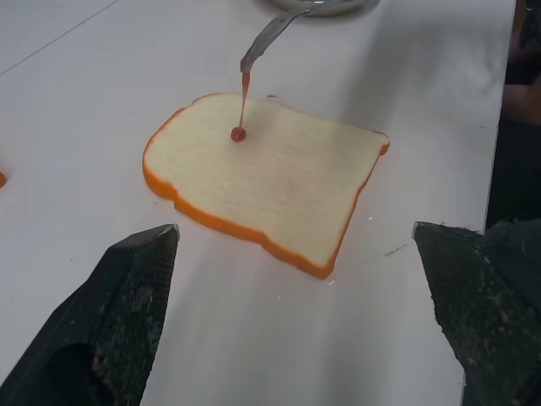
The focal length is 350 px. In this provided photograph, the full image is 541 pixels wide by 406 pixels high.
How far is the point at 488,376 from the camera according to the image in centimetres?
6.8

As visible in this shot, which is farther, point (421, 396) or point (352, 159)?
point (352, 159)

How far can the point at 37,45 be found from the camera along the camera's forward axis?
306 mm

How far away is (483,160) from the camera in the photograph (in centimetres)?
22.8

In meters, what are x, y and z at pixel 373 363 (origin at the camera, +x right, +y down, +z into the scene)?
(0.045, 0.071, 0.151)

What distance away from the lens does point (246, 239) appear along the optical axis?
0.616 ft

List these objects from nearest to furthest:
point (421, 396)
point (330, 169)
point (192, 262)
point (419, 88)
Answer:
point (421, 396) < point (192, 262) < point (330, 169) < point (419, 88)

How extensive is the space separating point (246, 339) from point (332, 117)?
16.9 centimetres

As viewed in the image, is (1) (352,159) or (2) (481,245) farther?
(1) (352,159)

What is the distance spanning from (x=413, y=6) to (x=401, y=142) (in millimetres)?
218

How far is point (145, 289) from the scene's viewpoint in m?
0.075

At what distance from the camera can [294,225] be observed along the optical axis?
0.607 feet

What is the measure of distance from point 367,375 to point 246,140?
15.0cm

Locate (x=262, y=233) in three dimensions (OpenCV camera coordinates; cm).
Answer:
(-0.4, 1.6, 18.3)

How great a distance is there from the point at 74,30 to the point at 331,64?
0.245 meters

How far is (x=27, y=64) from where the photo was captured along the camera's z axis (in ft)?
0.942

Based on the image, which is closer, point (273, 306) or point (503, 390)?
point (503, 390)

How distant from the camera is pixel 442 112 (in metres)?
0.258

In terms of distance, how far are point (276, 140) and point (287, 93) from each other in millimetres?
65

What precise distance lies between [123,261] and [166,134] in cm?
16.7

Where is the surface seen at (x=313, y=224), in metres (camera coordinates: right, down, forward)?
(0.023, 0.012, 0.185)

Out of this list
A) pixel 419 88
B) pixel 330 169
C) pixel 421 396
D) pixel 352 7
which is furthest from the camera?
pixel 352 7

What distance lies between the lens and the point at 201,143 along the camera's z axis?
0.221 meters
